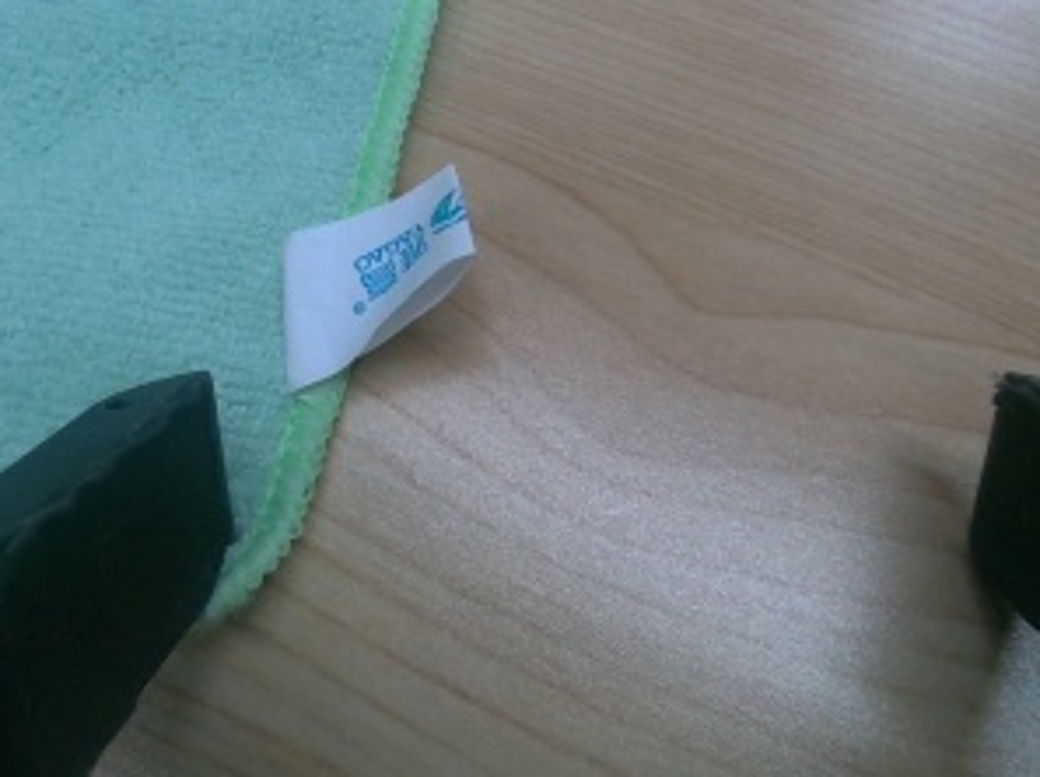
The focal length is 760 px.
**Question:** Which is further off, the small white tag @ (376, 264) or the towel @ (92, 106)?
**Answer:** towel

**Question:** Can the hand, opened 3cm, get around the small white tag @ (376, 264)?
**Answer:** yes

